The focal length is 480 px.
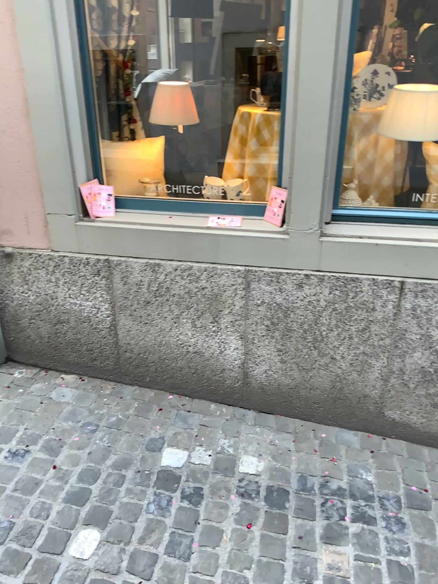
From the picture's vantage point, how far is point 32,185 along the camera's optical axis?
2109 mm

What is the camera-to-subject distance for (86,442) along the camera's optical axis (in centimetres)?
203

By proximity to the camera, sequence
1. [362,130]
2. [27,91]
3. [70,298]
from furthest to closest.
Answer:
1. [70,298]
2. [362,130]
3. [27,91]

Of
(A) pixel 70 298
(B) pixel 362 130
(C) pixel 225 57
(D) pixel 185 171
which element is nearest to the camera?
(B) pixel 362 130

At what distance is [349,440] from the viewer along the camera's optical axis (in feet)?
7.13

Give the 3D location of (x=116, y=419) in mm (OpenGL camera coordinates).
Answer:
(-457, -602, -2174)

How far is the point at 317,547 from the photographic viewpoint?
5.57ft

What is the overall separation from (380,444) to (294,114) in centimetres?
147

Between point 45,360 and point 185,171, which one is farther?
point 185,171

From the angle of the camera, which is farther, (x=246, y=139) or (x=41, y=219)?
(x=246, y=139)

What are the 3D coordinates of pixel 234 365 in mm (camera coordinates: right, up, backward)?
(78, -367, -2236)

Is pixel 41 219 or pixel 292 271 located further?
pixel 41 219

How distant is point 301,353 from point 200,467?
0.64 metres

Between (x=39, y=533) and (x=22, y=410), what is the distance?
0.65 meters

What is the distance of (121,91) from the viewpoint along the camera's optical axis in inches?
89.6

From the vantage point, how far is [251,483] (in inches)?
75.6

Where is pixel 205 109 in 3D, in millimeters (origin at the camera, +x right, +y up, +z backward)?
(-91, 1262, -3469)

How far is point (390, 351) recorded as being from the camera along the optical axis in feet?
6.69

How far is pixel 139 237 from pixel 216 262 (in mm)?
356

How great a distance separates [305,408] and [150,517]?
863 millimetres

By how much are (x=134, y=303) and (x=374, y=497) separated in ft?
4.23

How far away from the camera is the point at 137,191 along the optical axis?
2.26m

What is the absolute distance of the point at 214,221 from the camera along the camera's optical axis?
2059 mm
